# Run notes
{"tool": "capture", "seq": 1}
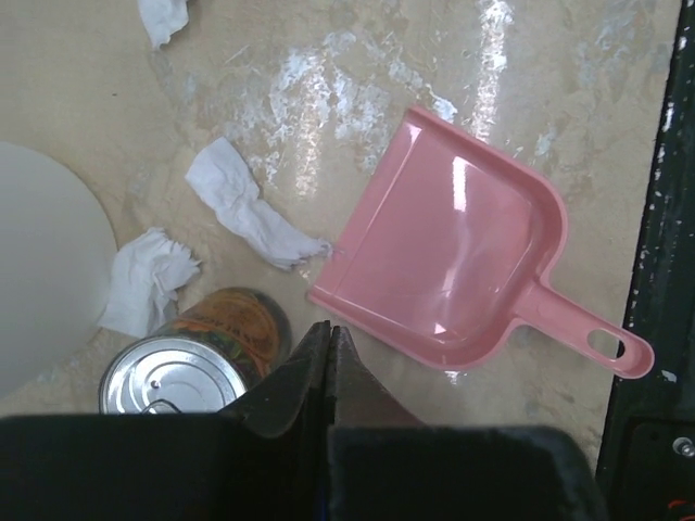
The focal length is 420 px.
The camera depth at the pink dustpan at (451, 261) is 291 mm.
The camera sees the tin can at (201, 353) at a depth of 194 mm.
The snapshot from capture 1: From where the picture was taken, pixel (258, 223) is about 274 mm away.
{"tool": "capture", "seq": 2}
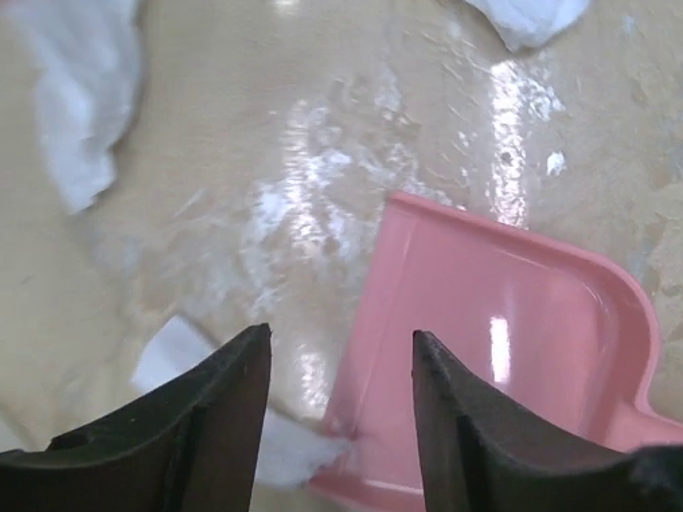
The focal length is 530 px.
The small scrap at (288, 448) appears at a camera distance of 249 mm.
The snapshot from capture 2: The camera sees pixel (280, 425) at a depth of 249 mm.
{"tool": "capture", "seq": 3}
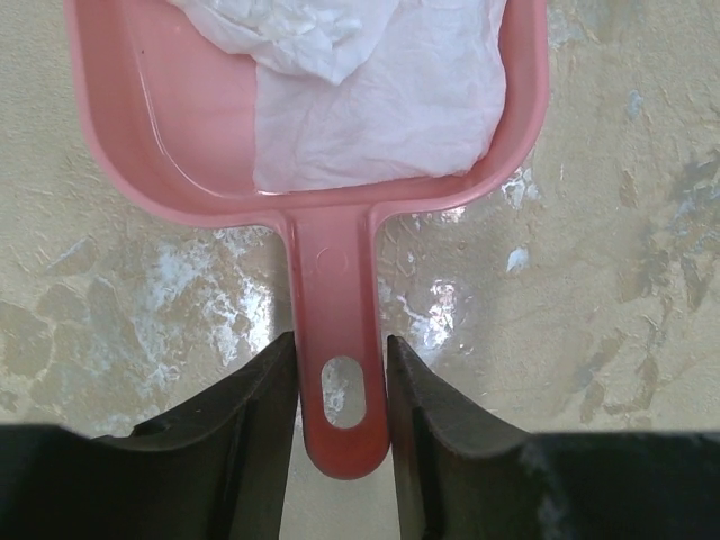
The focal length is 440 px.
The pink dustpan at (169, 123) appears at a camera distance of 150 mm.
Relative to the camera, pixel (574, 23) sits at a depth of 154 mm.
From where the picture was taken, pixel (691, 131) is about 164 mm away.
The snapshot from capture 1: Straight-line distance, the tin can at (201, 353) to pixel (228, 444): 169 mm.
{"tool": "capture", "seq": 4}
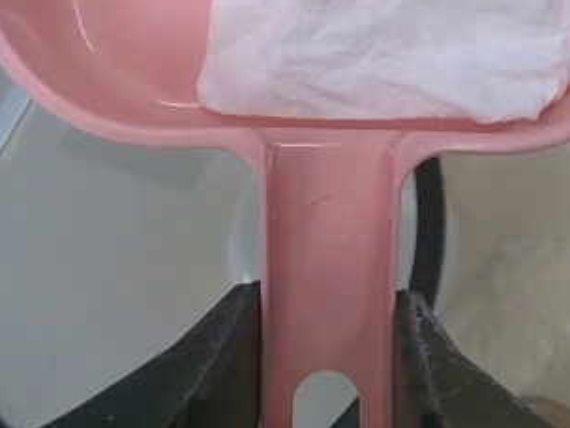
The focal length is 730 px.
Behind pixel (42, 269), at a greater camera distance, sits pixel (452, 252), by 182 mm.
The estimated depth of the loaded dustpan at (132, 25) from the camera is 161 mm.
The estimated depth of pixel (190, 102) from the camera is 163 mm.
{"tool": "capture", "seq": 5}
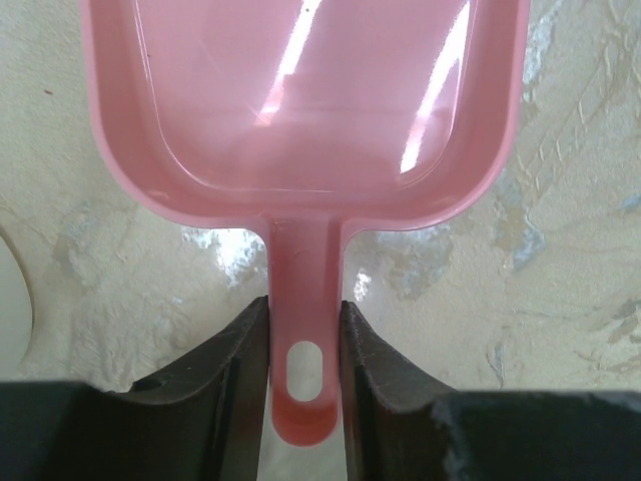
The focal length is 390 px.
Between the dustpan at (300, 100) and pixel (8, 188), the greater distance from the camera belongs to pixel (8, 188).
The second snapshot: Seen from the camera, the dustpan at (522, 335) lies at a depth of 241 mm.
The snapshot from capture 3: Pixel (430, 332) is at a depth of 175 mm.
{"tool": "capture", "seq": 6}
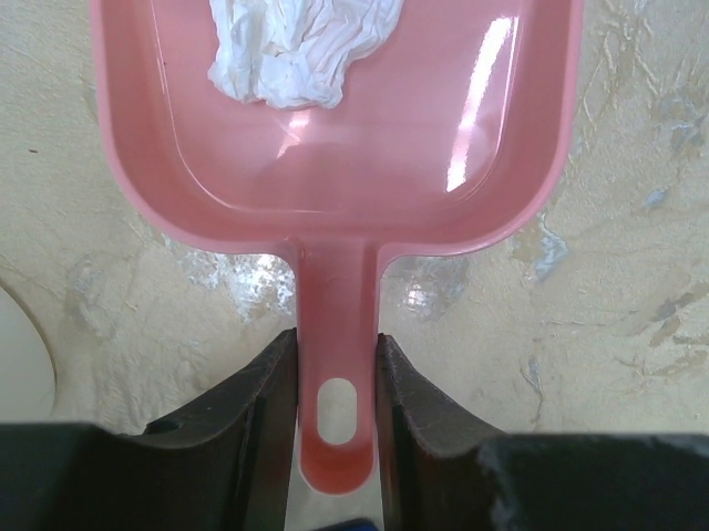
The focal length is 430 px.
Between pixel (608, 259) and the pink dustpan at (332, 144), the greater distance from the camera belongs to pixel (608, 259).
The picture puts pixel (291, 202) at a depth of 157 mm.
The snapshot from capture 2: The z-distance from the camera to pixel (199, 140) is 246 mm.
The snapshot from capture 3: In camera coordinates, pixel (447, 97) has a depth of 135 mm.
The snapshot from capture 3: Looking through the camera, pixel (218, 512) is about 66 mm away.
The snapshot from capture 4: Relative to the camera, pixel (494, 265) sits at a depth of 445 mm.
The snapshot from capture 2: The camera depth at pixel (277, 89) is 243 mm.
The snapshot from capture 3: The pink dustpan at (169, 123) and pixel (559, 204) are 145 mm apart.
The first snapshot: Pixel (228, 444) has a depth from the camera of 38 mm.
